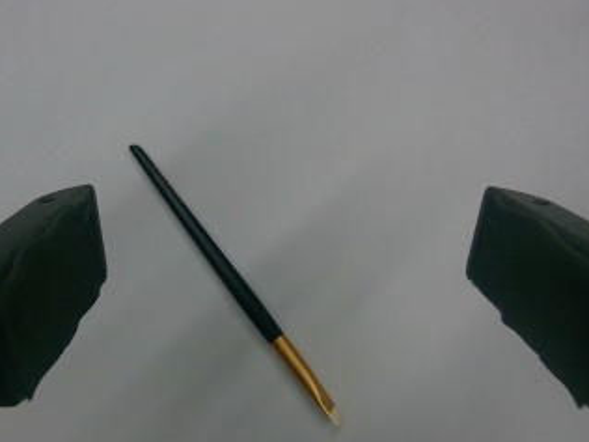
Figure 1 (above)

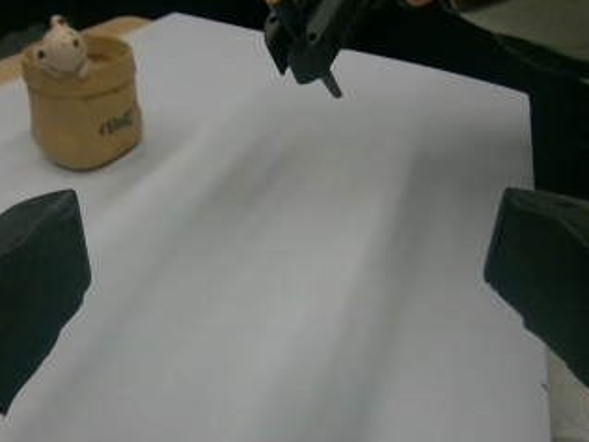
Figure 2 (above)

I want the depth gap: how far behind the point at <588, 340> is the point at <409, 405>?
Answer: 12.9 cm.
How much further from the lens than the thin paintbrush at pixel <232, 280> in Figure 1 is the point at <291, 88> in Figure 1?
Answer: 3.3 cm.
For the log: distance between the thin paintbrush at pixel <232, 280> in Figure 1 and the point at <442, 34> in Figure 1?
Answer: 17.5 cm.
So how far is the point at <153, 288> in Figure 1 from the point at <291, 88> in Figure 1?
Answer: 11.9 cm.
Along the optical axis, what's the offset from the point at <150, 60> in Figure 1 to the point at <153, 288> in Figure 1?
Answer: -3.1 cm.
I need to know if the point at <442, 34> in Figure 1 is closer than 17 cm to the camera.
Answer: No.
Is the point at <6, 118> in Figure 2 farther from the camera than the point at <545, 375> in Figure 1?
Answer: Yes.
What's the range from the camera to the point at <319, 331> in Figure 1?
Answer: 17.5 cm.
